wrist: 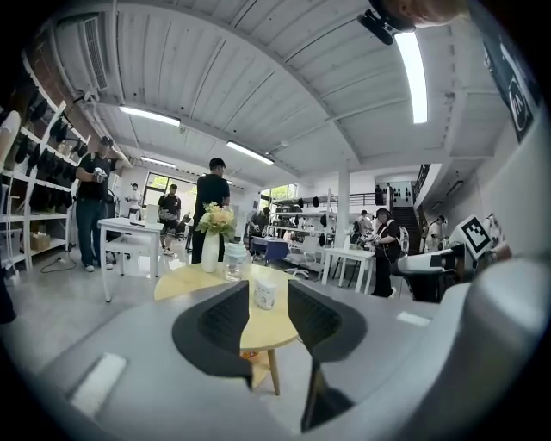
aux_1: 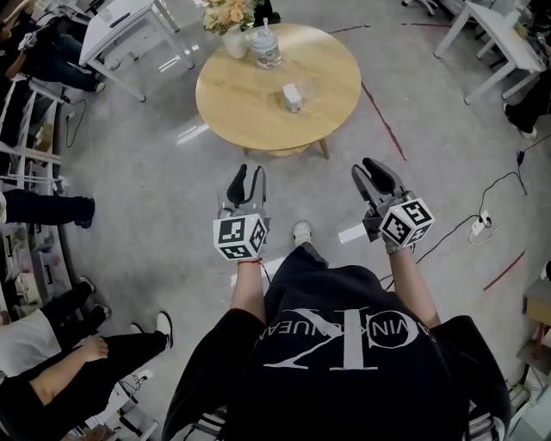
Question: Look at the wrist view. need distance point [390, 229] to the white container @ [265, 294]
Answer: Around 2.0 metres.

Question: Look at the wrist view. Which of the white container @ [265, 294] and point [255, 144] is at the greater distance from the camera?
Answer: The farther one is point [255, 144].

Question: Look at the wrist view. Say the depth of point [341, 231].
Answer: I'd estimate 2.9 metres.

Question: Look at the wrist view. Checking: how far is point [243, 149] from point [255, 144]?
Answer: My estimate is 0.5 metres.

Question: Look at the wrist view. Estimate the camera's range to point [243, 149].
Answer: It's 2.6 metres away.

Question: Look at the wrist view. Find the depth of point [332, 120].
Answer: It's 1.7 metres away.

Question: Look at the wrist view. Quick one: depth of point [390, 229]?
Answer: 1.5 metres.

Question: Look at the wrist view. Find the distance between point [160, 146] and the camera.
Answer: It's 2.9 metres away.

